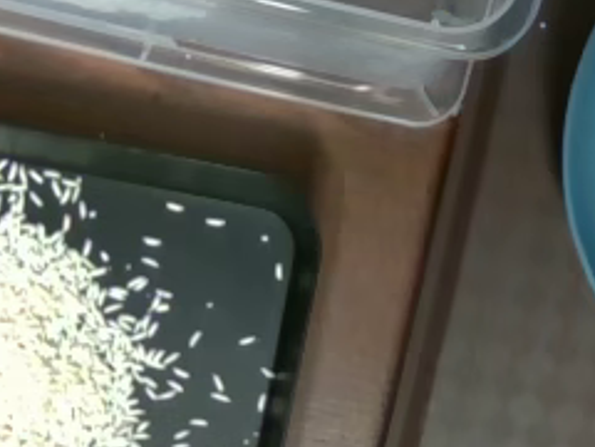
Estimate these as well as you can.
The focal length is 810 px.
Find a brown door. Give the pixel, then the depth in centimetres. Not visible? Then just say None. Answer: None
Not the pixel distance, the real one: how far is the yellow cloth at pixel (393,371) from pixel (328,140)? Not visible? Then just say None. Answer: None
